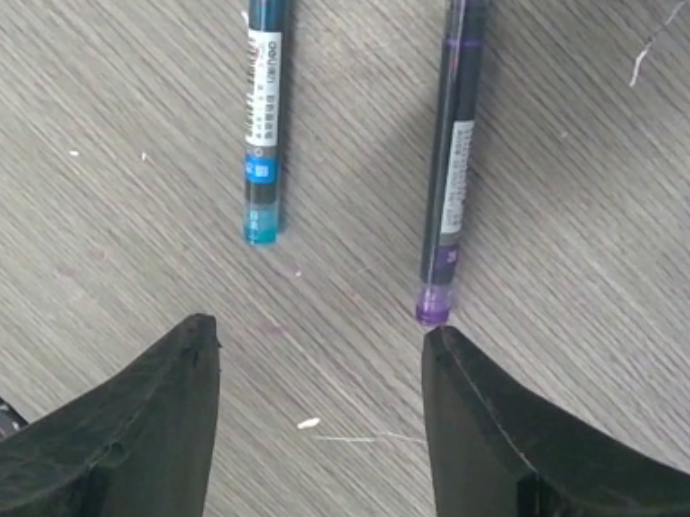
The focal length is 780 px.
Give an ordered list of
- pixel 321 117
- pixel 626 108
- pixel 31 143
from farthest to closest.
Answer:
pixel 31 143 > pixel 321 117 > pixel 626 108

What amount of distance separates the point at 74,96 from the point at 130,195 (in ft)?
0.107

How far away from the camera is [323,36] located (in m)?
0.195

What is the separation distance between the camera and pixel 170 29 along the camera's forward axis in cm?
20.6

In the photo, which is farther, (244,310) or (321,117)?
(244,310)

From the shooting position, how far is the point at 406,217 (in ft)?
0.692

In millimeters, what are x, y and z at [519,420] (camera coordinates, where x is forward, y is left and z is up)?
(94, -21, -19)

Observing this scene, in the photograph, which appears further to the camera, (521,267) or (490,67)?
(521,267)

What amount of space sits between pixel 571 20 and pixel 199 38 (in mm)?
95

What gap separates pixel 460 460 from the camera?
103 millimetres

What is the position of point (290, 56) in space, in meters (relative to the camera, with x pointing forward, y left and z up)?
(0.200, 0.014, 0.052)

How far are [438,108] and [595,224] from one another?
4.9 centimetres

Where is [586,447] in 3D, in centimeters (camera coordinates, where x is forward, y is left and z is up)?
(8.6, -2.6, -2.1)

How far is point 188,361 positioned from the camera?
0.119 m

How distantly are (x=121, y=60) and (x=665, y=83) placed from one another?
14.1cm

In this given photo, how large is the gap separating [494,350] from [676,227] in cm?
5.9

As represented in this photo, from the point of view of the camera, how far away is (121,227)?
0.239 meters

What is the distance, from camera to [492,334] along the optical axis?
219 mm

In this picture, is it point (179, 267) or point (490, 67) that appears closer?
point (490, 67)

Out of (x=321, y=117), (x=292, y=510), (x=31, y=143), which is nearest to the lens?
(x=321, y=117)

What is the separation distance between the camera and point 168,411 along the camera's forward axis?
101mm

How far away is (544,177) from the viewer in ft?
0.640
